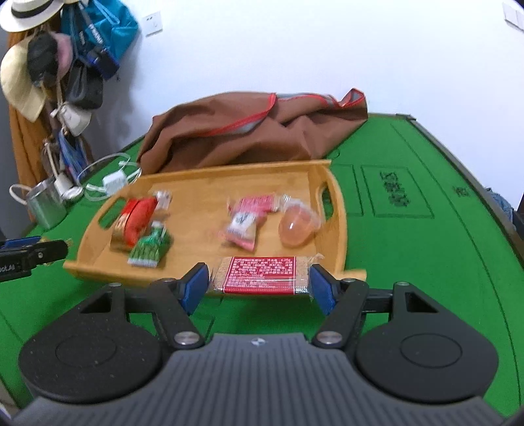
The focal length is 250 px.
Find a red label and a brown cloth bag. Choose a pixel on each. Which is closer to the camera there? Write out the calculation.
Red label: pixel (250, 275), depth: about 14.4 cm
Brown cloth bag: pixel (233, 127), depth: about 39.1 cm
Compare the depths: 14.4 < 39.1
Answer: red label
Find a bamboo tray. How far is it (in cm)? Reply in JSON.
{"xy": [200, 193], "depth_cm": 39.7}
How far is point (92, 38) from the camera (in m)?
0.586
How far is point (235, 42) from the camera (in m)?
0.696
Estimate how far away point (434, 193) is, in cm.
32.8
